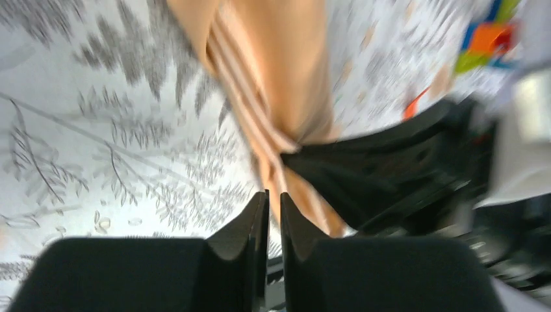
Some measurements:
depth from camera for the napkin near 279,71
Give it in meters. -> It's roughly 0.169 meters from the lens.
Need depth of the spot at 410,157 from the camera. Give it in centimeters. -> I'd say 14.0 centimeters.
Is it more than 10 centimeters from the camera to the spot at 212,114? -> yes
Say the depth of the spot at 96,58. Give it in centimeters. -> About 12.4 centimeters.
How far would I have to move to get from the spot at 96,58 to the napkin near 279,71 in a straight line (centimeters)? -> I get 9.4 centimeters.
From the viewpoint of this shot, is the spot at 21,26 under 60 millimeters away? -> no
